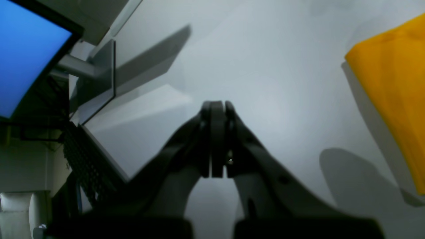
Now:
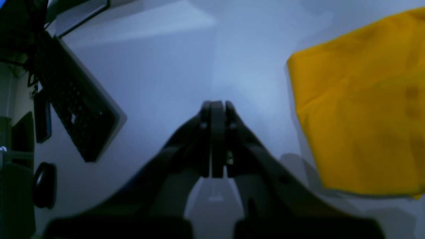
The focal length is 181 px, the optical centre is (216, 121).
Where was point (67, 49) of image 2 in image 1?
[89, 134]
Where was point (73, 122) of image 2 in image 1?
[96, 199]
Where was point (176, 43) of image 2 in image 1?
[167, 120]
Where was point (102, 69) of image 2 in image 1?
[115, 148]
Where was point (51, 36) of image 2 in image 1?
[76, 124]
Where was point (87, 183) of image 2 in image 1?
out of view
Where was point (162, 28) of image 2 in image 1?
[156, 109]
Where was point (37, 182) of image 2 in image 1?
out of view
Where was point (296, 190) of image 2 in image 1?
on the gripper
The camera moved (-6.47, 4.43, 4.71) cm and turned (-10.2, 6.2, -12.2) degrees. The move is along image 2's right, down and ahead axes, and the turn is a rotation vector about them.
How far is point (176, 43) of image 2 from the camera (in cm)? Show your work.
Same point in image 1: (167, 120)
Lens distortion: small
With the camera's turn undone = (167, 120) rotated by (10.2, -6.2, 12.2) degrees = (149, 74)
Disparity in y = 74 − 43 = 31 px
Pixels from centre = 74 − 121 = -47 px
Depth = (focal length × move down − pixels from centre × move ahead) / disparity = (181 × 4.43 − (-47) × 4.71) / 31 = (801.83 − (-221.37)) / 31 = 1023.2 / 31 = 33.0 cm
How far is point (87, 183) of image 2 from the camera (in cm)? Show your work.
Same point in image 1: out of view, so can't triangulate
Depth by eye ≈ 38.7 cm
